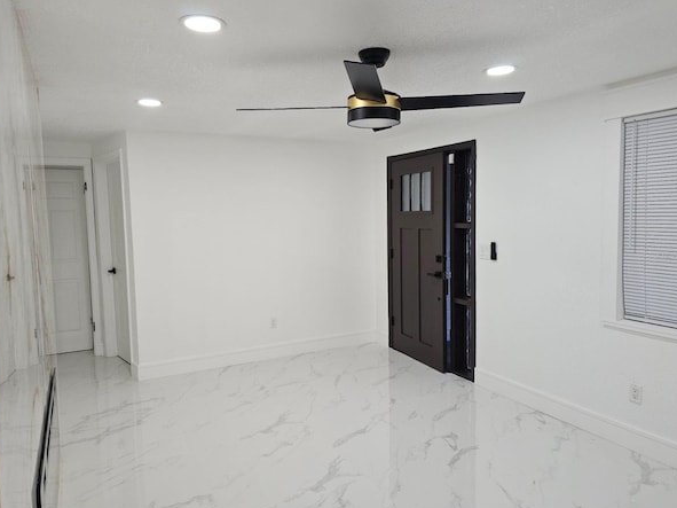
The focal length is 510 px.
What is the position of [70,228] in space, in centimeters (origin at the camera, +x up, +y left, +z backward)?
(28, 296, -558)

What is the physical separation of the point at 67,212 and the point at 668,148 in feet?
18.2

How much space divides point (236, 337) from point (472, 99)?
11.6 ft

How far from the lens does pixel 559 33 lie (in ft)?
7.56

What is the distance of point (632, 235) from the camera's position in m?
3.22

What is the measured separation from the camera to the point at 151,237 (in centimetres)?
470

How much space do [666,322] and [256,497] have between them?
2600mm

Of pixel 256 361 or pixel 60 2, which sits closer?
pixel 60 2

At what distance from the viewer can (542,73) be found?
2.95m

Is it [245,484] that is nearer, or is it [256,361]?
[245,484]

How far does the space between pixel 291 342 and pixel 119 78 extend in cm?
329

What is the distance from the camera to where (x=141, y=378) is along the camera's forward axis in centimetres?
470

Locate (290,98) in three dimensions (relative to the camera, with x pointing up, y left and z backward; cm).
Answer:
(104, 32, -338)

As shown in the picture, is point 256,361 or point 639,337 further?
point 256,361

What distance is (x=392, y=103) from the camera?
2.51 meters

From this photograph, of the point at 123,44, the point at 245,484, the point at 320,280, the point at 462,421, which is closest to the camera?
the point at 123,44

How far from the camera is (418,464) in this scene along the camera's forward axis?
3.09 m

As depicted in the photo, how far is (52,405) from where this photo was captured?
8.39 feet

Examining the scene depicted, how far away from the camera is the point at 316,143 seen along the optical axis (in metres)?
5.43

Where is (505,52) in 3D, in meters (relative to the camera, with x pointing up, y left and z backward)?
(1.01, -0.84, -2.56)

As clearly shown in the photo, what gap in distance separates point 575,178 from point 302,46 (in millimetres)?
2178

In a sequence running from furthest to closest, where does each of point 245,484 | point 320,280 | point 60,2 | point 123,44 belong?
1. point 320,280
2. point 245,484
3. point 123,44
4. point 60,2

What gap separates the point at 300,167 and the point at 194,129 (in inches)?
48.1
